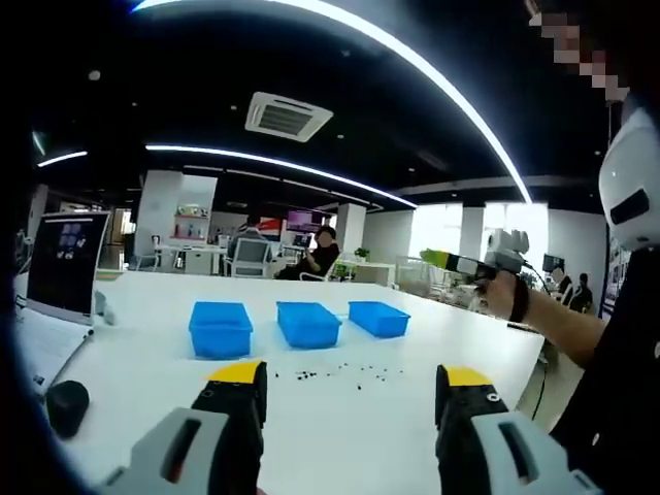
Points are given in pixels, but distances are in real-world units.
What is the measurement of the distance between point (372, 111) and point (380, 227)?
11.368 ft

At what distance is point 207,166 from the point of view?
3762 mm

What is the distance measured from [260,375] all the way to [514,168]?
3475mm

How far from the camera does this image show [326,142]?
9.397ft

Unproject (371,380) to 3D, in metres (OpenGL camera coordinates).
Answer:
(0.043, -0.190, -0.327)

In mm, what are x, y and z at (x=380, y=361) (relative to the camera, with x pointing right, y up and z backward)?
(68, -189, -400)

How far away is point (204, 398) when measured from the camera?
63mm

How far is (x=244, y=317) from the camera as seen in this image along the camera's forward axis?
0.42 m

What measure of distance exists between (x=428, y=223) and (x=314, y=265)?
349.9 cm

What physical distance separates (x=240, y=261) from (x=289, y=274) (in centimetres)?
66.3

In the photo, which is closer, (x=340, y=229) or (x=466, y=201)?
(x=466, y=201)

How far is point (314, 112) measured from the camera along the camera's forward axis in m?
1.94

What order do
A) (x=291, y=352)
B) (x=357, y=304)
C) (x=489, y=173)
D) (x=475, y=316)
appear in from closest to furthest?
(x=291, y=352)
(x=357, y=304)
(x=475, y=316)
(x=489, y=173)

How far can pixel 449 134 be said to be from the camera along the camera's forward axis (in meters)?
2.16

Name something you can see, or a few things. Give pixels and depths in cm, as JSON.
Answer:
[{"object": "bins", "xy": [307, 324], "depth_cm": 42.5}, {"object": "desk", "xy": [340, 413], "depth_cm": 23.6}, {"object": "resistors", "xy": [339, 366], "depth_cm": 36.3}]

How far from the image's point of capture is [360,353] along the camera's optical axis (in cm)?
42.8

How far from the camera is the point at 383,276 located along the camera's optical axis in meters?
4.86

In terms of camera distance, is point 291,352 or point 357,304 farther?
point 357,304
